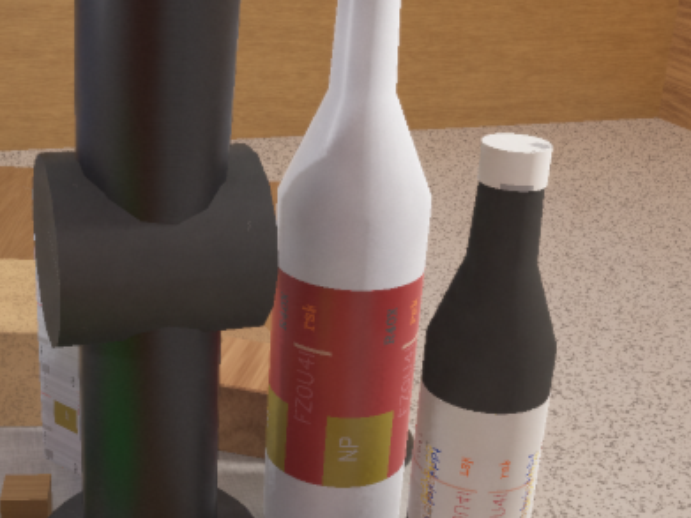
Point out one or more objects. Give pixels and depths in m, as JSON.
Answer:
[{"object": "cube", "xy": [25, 504], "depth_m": 0.555}, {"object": "bottle", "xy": [483, 400], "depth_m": 0.487}]

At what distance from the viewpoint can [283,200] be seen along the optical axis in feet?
1.722

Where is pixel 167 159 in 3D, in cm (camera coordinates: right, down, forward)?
(-6.8, -3.8, 41.5)

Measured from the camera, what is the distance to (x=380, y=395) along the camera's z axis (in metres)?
0.545

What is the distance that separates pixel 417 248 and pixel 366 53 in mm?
96

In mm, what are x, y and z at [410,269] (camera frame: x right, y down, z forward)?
(31, 5, 529)

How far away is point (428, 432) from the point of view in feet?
1.669

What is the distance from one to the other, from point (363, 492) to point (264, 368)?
0.127m

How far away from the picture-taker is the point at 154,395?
0.459m

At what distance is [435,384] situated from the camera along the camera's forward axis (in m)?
0.499

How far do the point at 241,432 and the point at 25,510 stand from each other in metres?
0.141

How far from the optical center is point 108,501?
18.93 inches

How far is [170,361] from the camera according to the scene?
455 millimetres

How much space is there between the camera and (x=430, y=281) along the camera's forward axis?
105.26 inches
